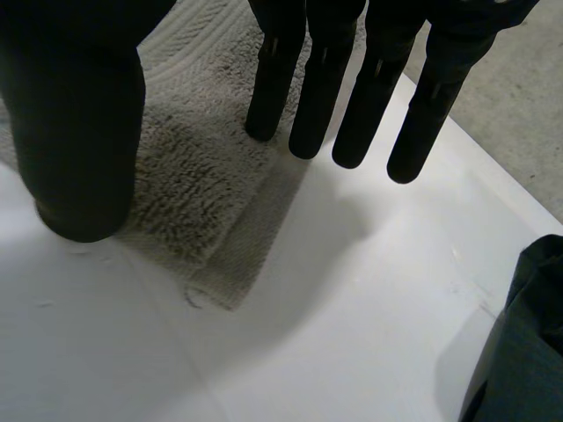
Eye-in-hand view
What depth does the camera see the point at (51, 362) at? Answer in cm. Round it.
Depth: 7 cm.
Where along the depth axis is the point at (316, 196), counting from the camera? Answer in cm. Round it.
Roughly 17 cm.
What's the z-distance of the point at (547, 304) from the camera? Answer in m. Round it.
Roughly 0.21 m.
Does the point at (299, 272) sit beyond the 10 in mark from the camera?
no
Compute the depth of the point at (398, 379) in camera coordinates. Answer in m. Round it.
Approximately 0.12 m.
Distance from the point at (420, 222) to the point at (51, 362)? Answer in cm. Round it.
About 19 cm, straight-line.
